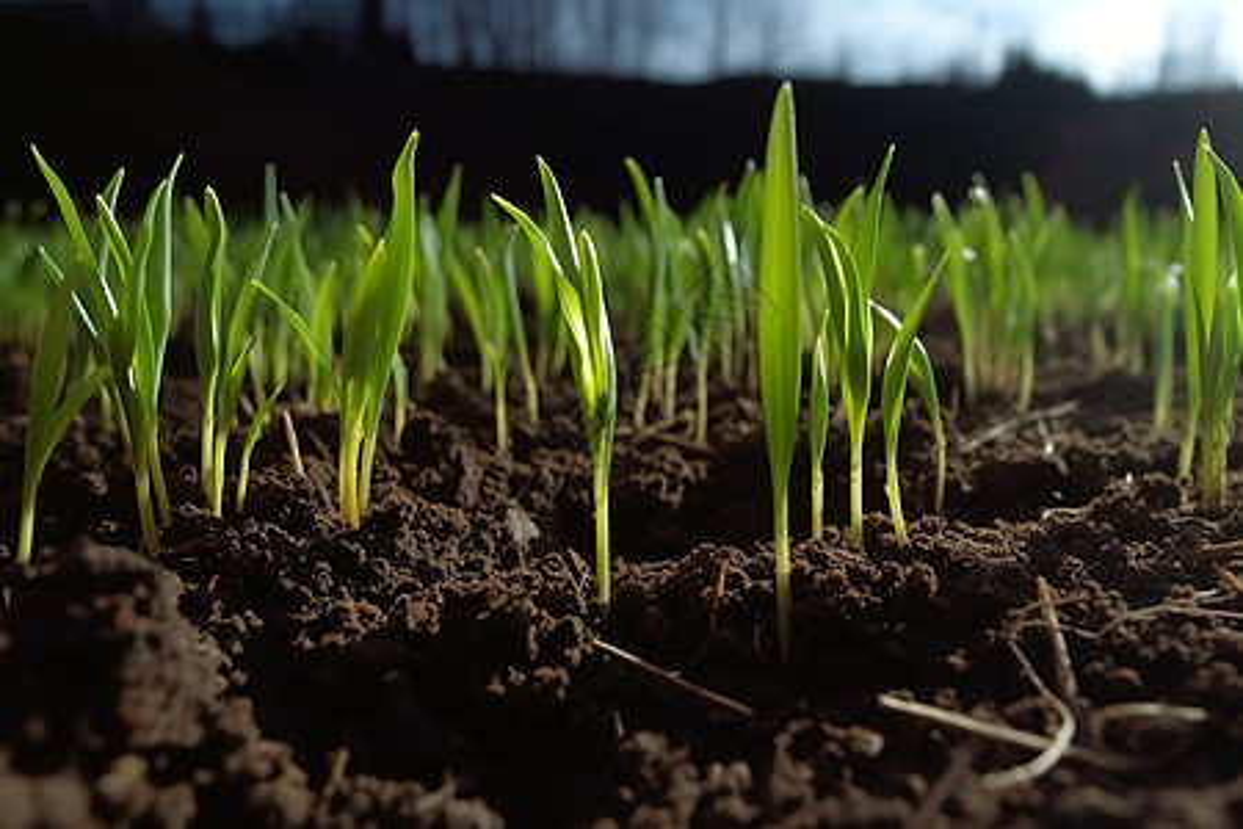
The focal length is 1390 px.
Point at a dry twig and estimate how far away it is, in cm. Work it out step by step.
Position in the image: (675, 678)
Edges: (592, 639), (752, 714)
Span in pixels = √((752 - 592)² + (714 - 639)²) = 177 px
Physical span ≈ 3.0 cm
Depth = focal length · physical span / span in pixels = 1390 · 3.0 / 177 = 23.6 cm
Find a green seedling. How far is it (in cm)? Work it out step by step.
Position in the image: (780, 327)
Edges: (785, 84), (785, 659)
Span in pixels = 659 - 84 = 575 px
Physical span ≈ 9.4 cm
Depth = focal length · physical span / span in pixels = 1390 · 9.4 / 575 = 22.7 cm
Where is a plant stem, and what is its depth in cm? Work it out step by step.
Position in the image: (783, 573)
Edges: (783, 493), (783, 664)
Span in pixels = 664 - 493 = 171 px
Physical span ≈ 3.0 cm
Depth = focal length · physical span / span in pixels = 1390 · 3.0 / 171 = 24.4 cm
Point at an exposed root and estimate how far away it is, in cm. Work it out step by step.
Position in the image: (1017, 424)
Edges: (962, 446), (1081, 404)
Span in pixels = √((1081 - 962)² + (446 - 404)²) = 126 px
Physical span ≈ 3.6 cm
Depth = focal length · physical span / span in pixels = 1390 · 3.6 / 126 = 39.7 cm
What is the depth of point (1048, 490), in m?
0.339
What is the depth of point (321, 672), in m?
0.238
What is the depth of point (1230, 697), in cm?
21.3
